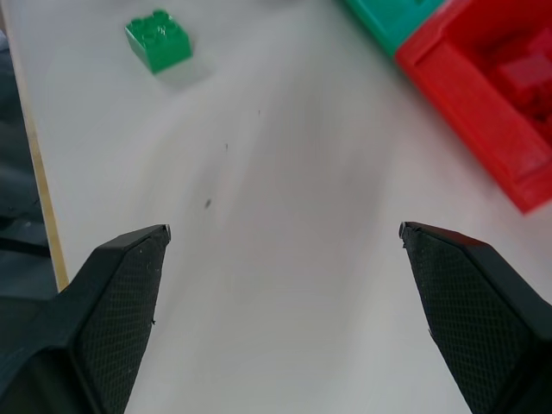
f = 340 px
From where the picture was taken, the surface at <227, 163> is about 209 mm away.
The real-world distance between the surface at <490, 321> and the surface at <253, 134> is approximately 177 mm.
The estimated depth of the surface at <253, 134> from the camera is 219 mm.
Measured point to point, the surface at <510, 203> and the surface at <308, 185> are 123 mm apart.
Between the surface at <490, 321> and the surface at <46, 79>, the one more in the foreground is the surface at <490, 321>.
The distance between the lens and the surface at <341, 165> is 215 mm.
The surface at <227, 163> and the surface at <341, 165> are 72 mm apart.
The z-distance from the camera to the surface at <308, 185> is 209 mm.
